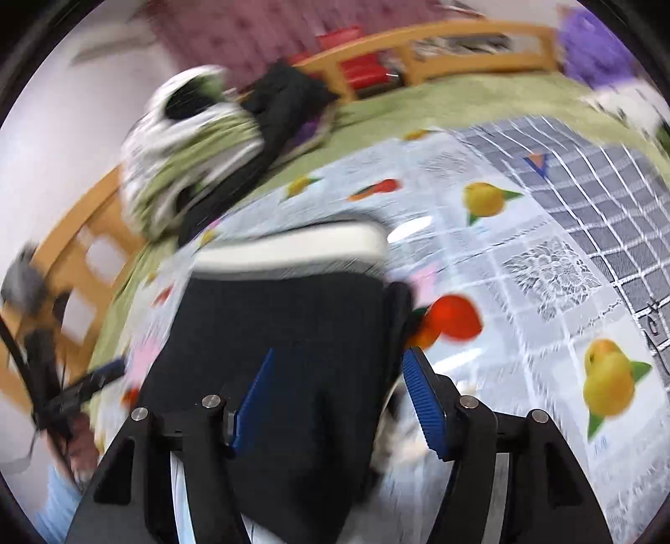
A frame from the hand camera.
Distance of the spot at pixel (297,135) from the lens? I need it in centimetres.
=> It's about 61.6 cm away.
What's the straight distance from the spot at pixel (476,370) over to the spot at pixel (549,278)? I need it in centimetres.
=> Roughly 11.3 cm.
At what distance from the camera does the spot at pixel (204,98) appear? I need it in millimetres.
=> Maybe 494 mm.
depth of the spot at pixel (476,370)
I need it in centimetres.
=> I'd estimate 17.0 cm.
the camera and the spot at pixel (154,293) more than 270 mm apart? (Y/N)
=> Y
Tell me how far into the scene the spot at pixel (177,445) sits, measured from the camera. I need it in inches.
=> About 2.2 in.
